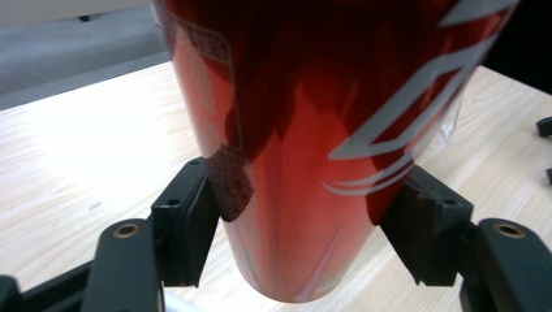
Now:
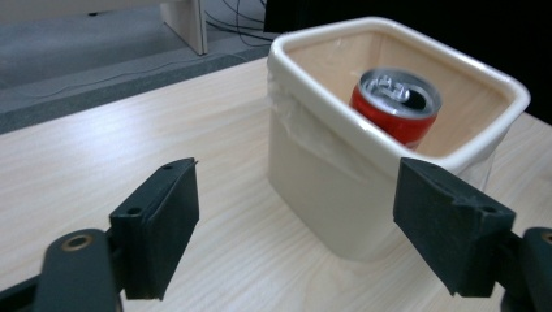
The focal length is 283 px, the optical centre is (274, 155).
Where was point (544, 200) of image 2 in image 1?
[522, 149]
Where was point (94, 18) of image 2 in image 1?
[86, 24]
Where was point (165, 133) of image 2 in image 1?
[157, 104]
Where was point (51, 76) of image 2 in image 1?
[46, 80]
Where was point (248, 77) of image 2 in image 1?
hidden
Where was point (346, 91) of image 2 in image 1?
hidden
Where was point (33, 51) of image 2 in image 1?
[27, 57]
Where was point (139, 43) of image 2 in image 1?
[133, 45]
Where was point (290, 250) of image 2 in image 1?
hidden
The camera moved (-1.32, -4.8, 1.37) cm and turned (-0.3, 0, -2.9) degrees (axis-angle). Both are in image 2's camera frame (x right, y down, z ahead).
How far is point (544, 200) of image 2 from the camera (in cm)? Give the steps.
Match in image 1: (522, 149)
Lens distortion: small
With the camera's turn undone = (522, 149) rotated by (0.3, 0, 2.9) degrees = (522, 160)
Shift in y = 160 − 200 = -40 px
Pixels from centre = 160 − 155 = 5 px
Depth = (focal length × move down − pixels from centre × move ahead) / shift = (283 × (-4.8) − 5 × 1.37) / (-40) = (-1358.4 − 6.85) / (-40) = -1365.25 / (-40) = 34.1 cm
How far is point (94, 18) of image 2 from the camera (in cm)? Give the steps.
Match in image 1: (86, 24)
Lens distortion: small
With the camera's turn undone = (86, 24) rotated by (0.3, 0, 2.9) degrees = (92, 13)
Shift in y = 13 − 18 = -5 px, too small to triangulate
Depth ≈ 192.9 cm
